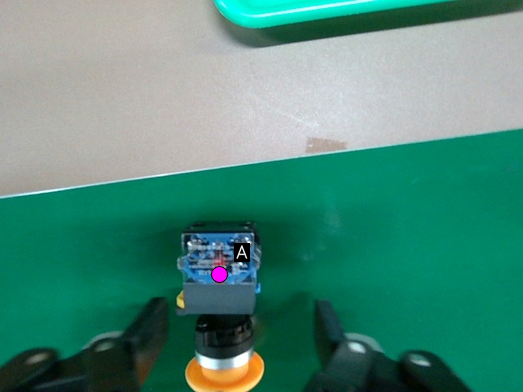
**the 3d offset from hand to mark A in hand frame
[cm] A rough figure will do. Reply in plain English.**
From the current fingertip position, mark A is reached by moving 1 cm to the left, 3 cm up and 2 cm back.

